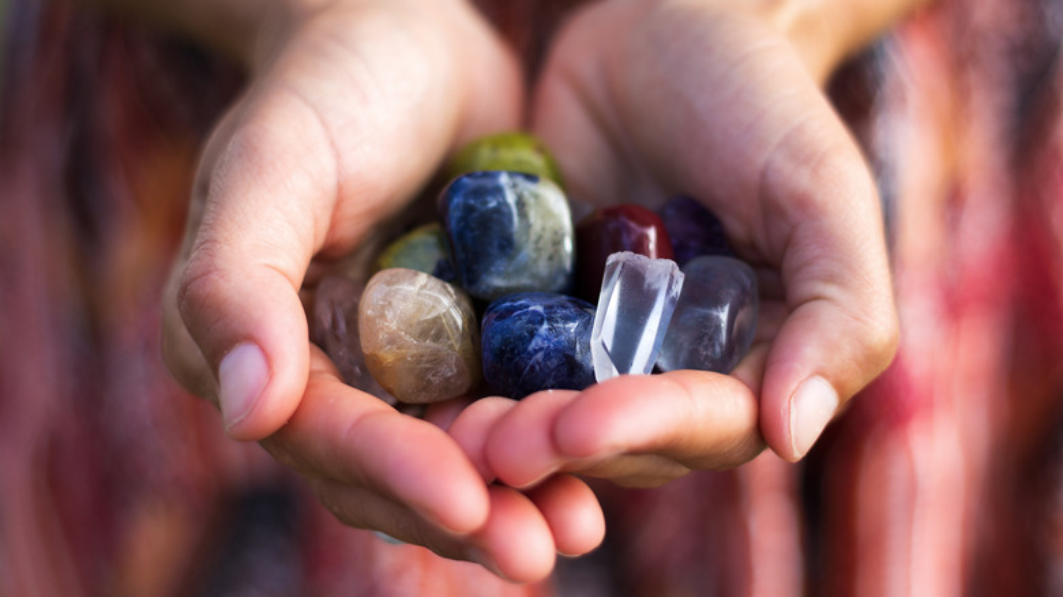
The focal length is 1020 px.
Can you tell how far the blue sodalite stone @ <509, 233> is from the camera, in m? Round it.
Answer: Around 0.20m
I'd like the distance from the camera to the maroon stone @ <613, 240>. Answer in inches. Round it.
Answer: Around 8in
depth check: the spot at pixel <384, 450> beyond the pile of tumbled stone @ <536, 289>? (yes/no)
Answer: No
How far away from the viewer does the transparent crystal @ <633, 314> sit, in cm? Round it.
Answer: Around 18cm
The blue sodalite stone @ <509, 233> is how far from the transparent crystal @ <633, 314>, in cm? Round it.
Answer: Around 3cm
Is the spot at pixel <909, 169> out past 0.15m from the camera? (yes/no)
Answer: Yes
